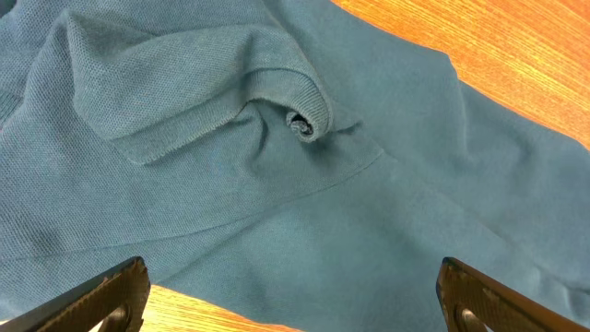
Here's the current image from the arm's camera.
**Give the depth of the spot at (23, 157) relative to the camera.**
17.4 cm

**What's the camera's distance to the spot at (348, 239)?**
22.1 cm

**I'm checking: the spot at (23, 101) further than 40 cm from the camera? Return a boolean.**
false

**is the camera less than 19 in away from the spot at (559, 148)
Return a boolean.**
true

